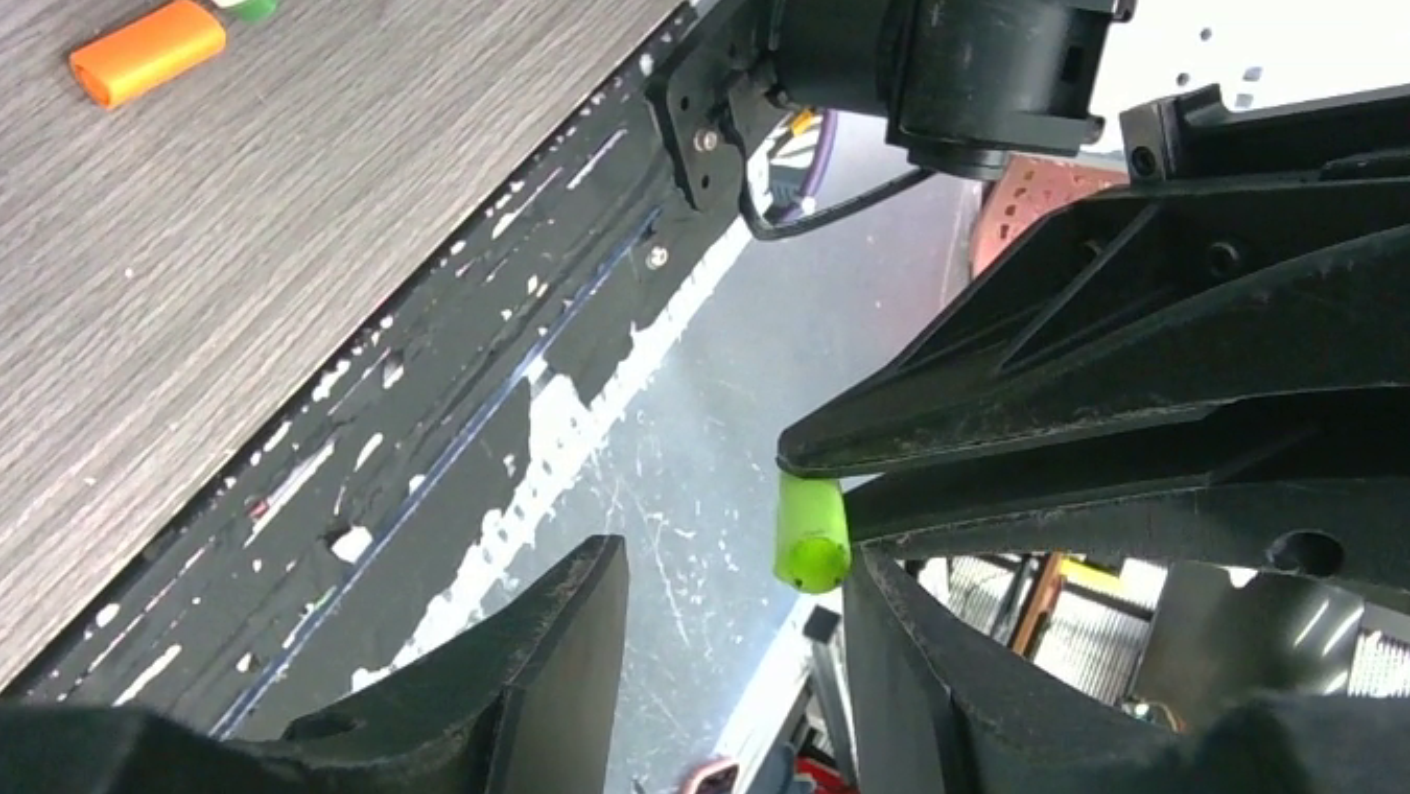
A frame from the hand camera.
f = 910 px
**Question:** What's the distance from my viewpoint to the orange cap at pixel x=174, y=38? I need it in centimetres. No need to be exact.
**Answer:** From the lens, the orange cap at pixel x=174, y=38 is about 20 centimetres away.

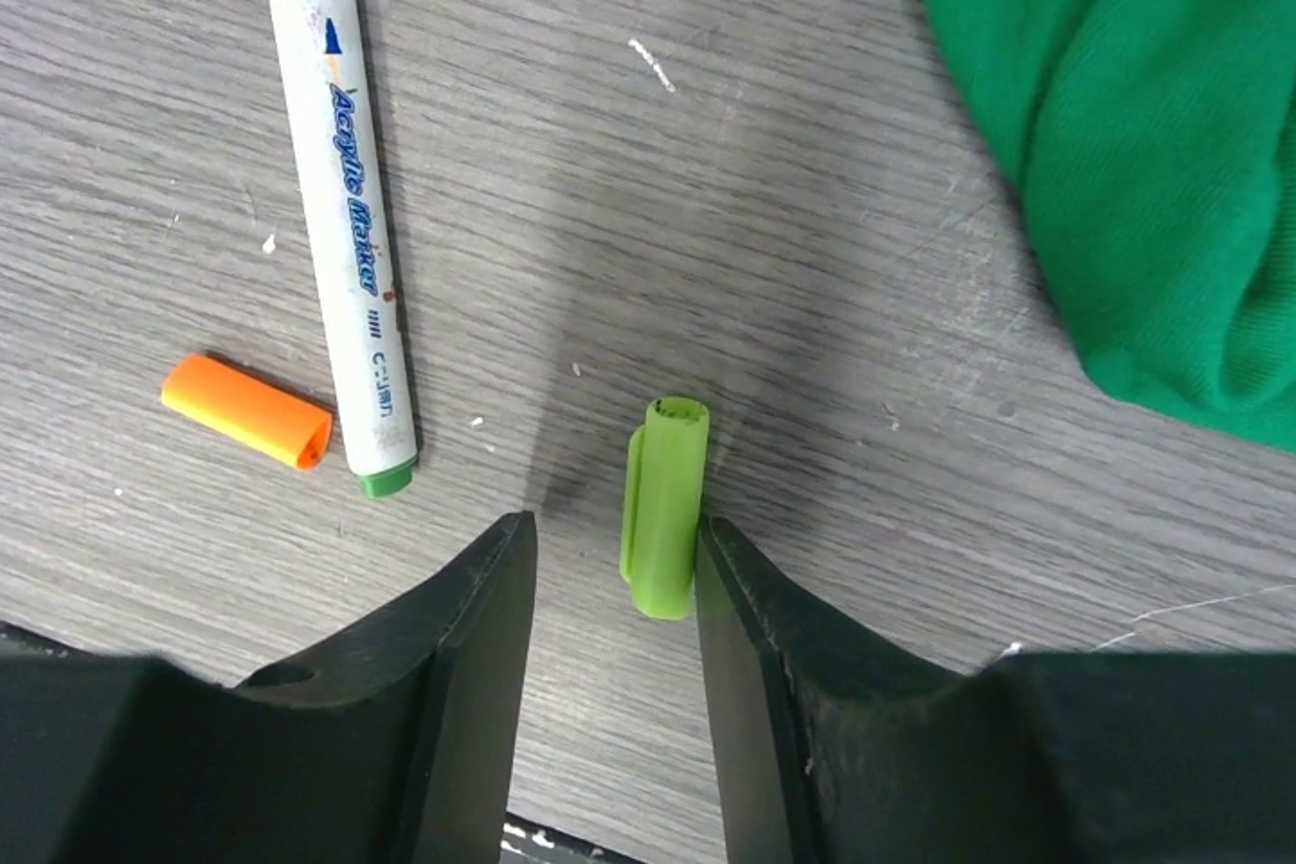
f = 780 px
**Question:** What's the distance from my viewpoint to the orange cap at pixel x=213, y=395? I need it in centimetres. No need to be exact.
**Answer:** From the lens, the orange cap at pixel x=213, y=395 is about 15 centimetres away.

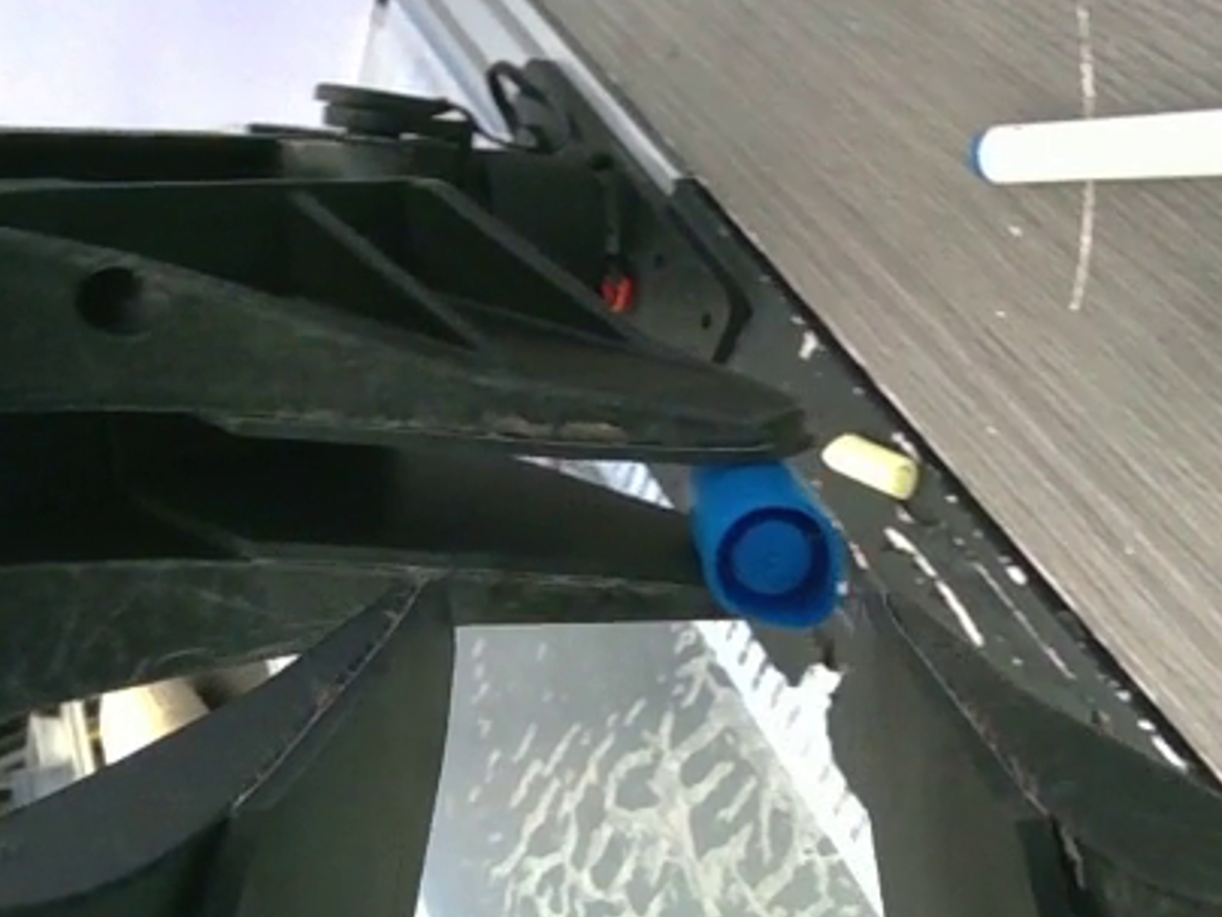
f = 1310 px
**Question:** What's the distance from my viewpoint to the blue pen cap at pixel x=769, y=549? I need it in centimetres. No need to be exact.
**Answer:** From the lens, the blue pen cap at pixel x=769, y=549 is about 15 centimetres away.

